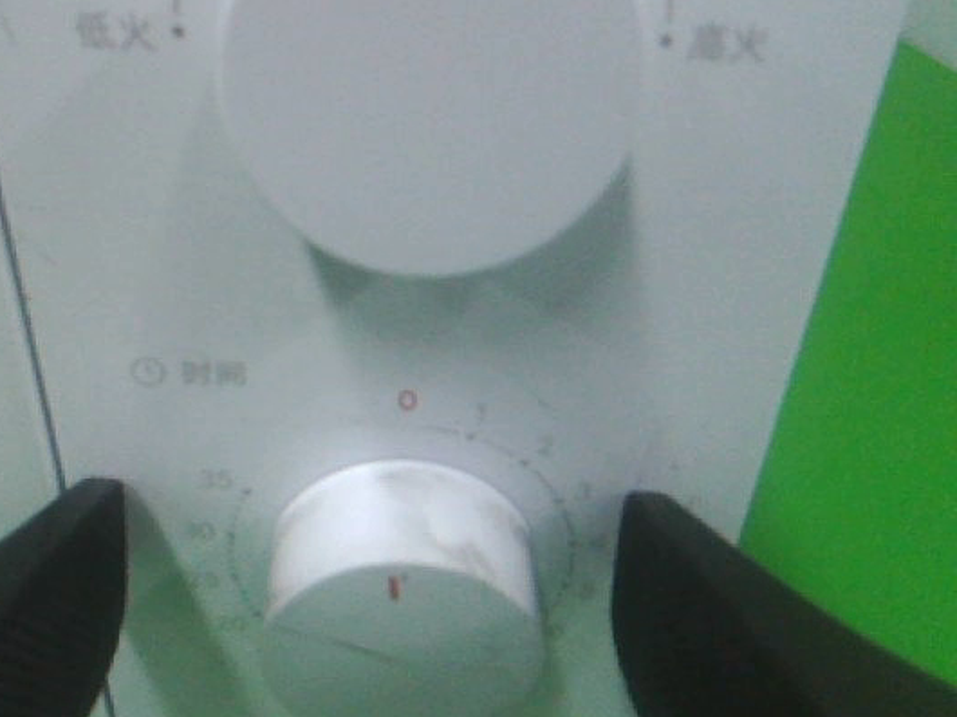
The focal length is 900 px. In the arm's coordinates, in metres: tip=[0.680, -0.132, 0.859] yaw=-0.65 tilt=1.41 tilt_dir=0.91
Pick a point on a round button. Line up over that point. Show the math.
Round button: pixel (428, 73)
Where the gripper would land: (381, 546)
Error right in the image ~ 0.000 m
Error up in the image ~ -0.014 m (measured parallel to the ground, though from here the point appears above the landing spot)
Image right, in the arm's axes = (cos(yaw), sin(yaw)) = (cos(-0.65), sin(-0.65)) = (0.796, -0.605)
Image up, in the arm's axes = (-sin(yaw), cos(yaw)) = (0.605, 0.796)
Move = error right * image right + error up * image up = 0.000 * (0.796, -0.605) + (-0.014) * (0.605, 0.796) = (-0.008, -0.011) m
Goal = tip + move = (0.680, -0.132) + (-0.008, -0.011) = (0.672, -0.143) m
Length of the move = sqrt((-0.008)**2 + (-0.011)**2) = 0.014 m
Lined up already (within 0.02 m)? 0.014 < 0.02, so yes
